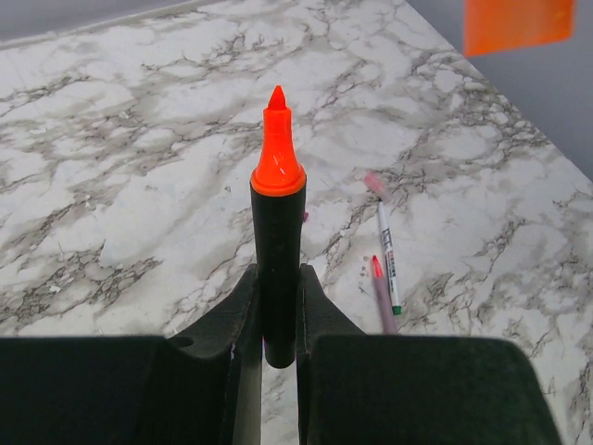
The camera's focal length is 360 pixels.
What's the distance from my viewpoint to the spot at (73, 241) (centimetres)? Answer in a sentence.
The spot at (73, 241) is at a depth of 34.0 centimetres.
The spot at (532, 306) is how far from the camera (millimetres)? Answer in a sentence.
Seen from the camera, the spot at (532, 306) lies at a depth of 405 millimetres.
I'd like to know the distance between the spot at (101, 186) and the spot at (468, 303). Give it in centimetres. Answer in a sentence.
The segment joining the spot at (101, 186) and the spot at (468, 303) has a length of 40.6 centimetres.
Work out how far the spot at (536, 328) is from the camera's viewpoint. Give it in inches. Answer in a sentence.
The distance between the lens and the spot at (536, 328) is 15.5 inches.
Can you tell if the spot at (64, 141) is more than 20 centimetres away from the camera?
yes
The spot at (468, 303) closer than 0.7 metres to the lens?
yes
